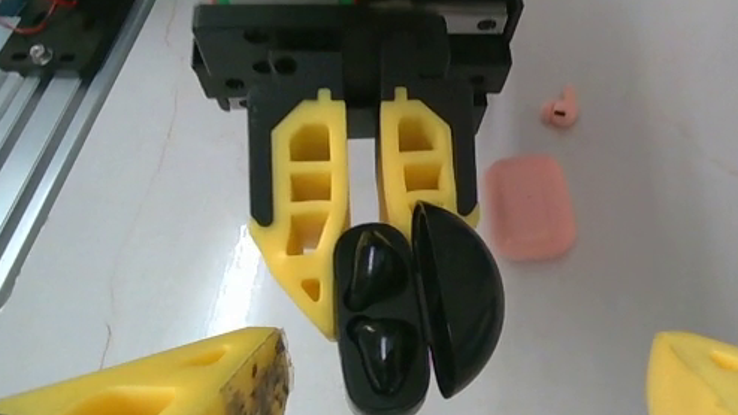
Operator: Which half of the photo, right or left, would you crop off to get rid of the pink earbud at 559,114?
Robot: right
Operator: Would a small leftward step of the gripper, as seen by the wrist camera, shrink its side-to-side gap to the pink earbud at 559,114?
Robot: no
